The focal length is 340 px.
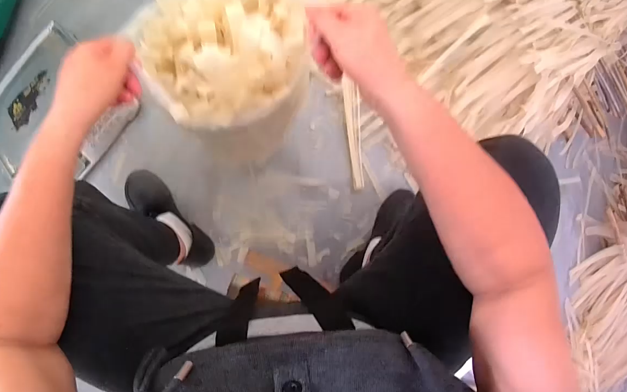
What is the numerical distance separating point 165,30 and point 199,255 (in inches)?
17.44

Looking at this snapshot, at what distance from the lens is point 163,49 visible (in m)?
0.333

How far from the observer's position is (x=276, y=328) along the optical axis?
33.0 cm

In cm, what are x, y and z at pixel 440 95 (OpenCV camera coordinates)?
(31.1, -23.4, 73.9)

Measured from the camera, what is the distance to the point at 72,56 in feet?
0.717

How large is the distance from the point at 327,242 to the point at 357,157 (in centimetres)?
19.7

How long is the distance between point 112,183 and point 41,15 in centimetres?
54.5

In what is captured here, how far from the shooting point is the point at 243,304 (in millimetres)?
376

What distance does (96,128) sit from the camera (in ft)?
1.989

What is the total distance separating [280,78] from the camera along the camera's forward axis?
321 mm

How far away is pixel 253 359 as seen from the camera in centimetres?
21.8

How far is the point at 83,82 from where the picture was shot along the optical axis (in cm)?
21.7

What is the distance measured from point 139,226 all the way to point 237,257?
10.30 inches

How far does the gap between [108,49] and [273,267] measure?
0.548 meters

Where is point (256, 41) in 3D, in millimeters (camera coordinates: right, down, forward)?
(-50, -148, 295)

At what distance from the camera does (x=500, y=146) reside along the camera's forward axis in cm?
34.3

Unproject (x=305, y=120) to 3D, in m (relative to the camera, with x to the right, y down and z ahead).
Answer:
(-0.015, -0.165, 0.724)
